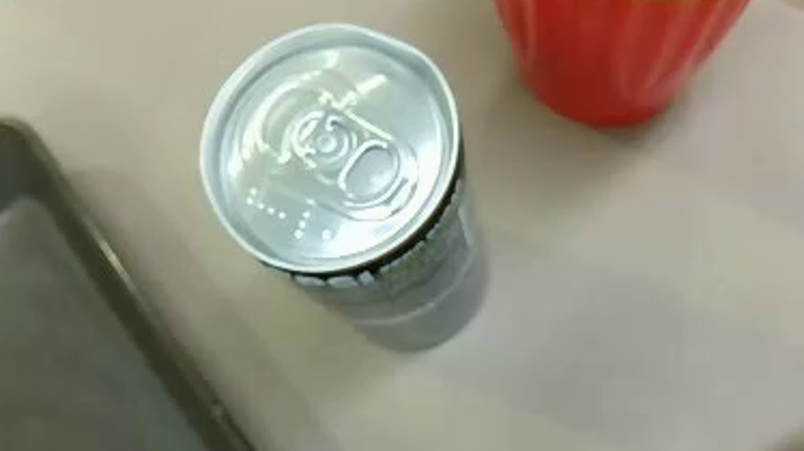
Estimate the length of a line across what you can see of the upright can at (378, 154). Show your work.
Real span ≈ 4.9 cm
Opposite edges: (293, 282), (438, 67)
Span in the image = sqrt((438 - 293)^2 + (282 - 67)^2) = 259 px
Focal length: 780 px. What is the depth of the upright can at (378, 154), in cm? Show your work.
Distance = focal length * real span / span in the image = 780 * 4.9 / 259 = 14.8 cm
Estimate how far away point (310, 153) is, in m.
0.14
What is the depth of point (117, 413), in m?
0.26
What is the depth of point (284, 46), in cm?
14.9
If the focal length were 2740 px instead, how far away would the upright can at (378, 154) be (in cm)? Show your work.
Distance = focal length * real span / span in the image = 2740 * 4.9 / 259 = 51.8 cm
